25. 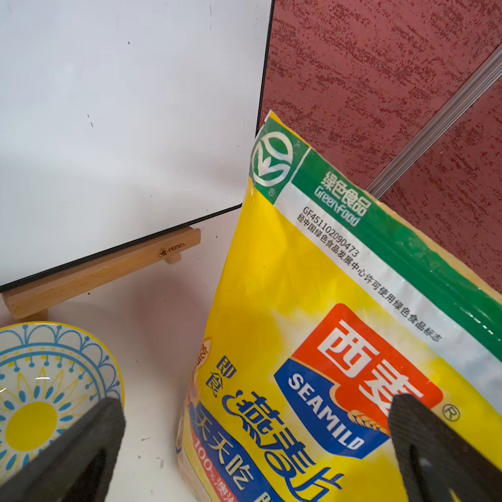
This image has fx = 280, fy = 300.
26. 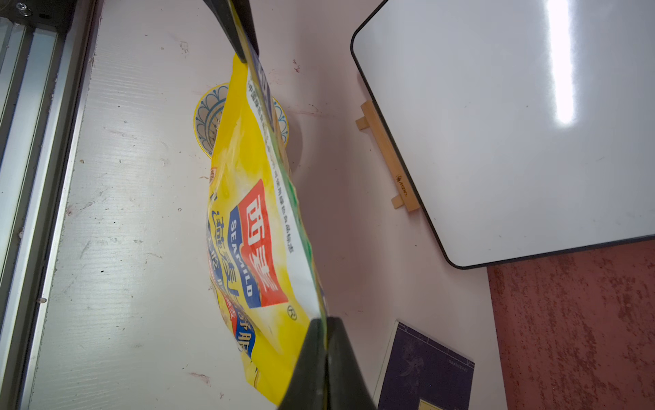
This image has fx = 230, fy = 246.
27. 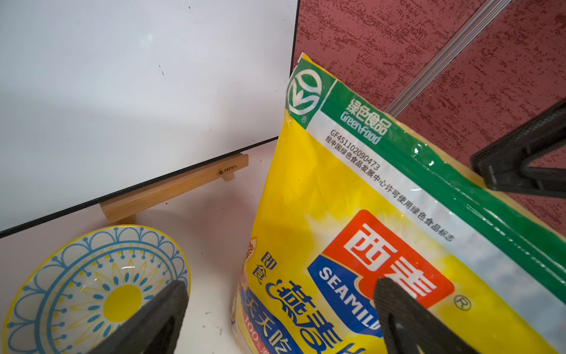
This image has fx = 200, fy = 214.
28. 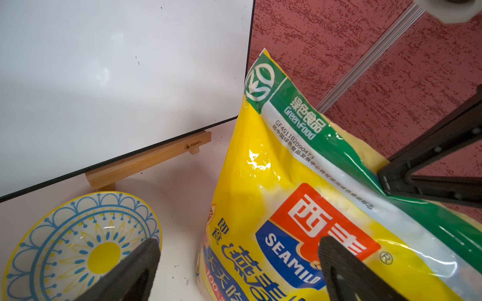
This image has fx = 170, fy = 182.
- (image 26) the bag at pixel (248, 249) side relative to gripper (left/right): left
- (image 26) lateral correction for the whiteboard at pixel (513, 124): right
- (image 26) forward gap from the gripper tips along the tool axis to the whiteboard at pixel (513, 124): 0.251 m
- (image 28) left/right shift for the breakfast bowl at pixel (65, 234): left 0.195 m
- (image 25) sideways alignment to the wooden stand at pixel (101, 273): left 0.146 m
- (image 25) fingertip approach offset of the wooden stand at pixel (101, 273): 0.165 m
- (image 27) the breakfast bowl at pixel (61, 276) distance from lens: 0.175 m
